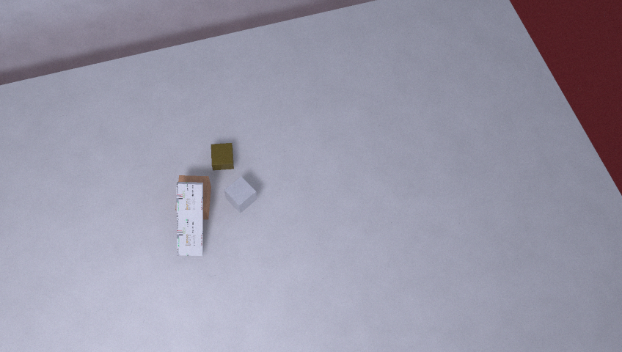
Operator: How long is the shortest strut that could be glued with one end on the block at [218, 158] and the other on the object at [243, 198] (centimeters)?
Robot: About 3.8 centimetres.
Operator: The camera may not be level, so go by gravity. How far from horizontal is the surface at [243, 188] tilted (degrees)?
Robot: About 0 degrees.
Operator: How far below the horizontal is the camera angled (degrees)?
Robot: About 66 degrees.
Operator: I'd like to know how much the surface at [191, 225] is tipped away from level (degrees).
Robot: About 38 degrees.
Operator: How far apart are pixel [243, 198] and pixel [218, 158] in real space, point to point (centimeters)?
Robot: About 10.5 centimetres.
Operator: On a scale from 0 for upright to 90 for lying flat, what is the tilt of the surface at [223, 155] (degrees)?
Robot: About 90 degrees.
